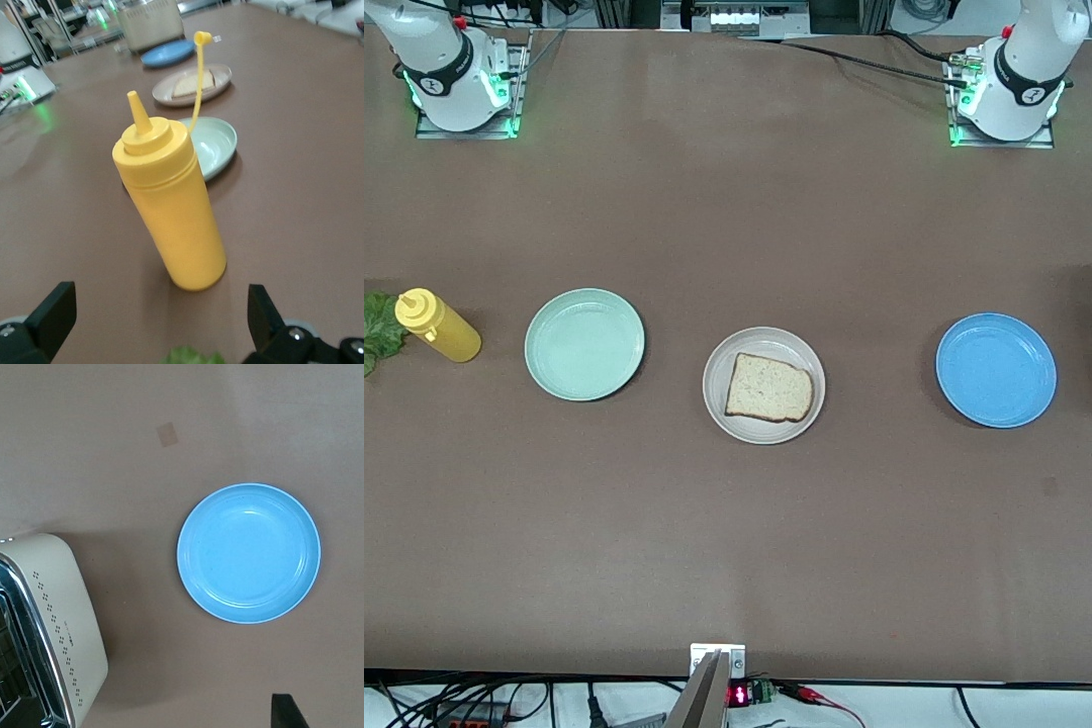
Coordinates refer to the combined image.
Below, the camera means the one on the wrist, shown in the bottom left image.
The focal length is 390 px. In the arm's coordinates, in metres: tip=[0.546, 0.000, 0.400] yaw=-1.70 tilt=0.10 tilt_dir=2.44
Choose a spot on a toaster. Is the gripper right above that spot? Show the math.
Toaster: pixel (51, 614)
Where the gripper would land: (191, 552)
Error right in the image: about -0.153 m
Error up in the image: about -0.046 m
Image right, in the arm's axes = (cos(yaw), sin(yaw)) = (cos(-1.70), sin(-1.70)) = (-0.129, -0.992)
Image up, in the arm's axes = (-sin(yaw), cos(yaw)) = (0.992, -0.129)
Move = error right * image right + error up * image up = -0.153 * (-0.129, -0.992) + (-0.046) * (0.992, -0.129) = (-0.026, 0.158) m
Target = tip + move = (0.546, 0.000) + (-0.026, 0.158) = (0.520, 0.158) m
Length of the move = sqrt((-0.026)^2 + 0.158^2) = 0.160 m
Lined up (within 0.02 m)? 0.160 >= 0.02, so no
